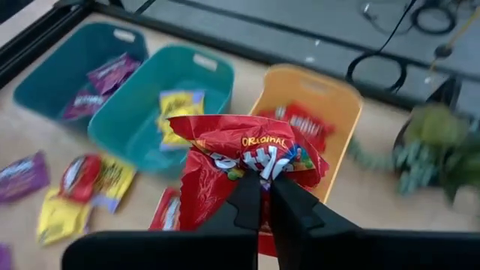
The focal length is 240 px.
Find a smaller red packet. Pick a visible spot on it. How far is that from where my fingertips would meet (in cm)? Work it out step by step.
Where the fingertips would meet: pixel (263, 178), depth ≈ 10.9 cm
Smaller red packet: pixel (82, 172), depth ≈ 34.8 cm
Ahead = object depth − fingertip depth = 34.8 − 10.9 = 23.9 cm
Right of the fingertips ≈ -23.7 cm
Down from the fingertips ≈ 3.3 cm
Straight-line distance = √(ahead² + right² + down²) = √(23.9² + (-23.7)² + 3.3²) = 33.8 cm
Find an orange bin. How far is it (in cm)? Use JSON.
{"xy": [328, 97], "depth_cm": 36.2}
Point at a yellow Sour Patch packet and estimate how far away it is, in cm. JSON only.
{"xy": [64, 217], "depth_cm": 34.0}
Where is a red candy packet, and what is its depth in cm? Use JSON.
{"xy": [242, 142], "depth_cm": 10.6}
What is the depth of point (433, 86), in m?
1.435
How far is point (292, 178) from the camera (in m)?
0.108
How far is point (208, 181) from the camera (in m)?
0.112
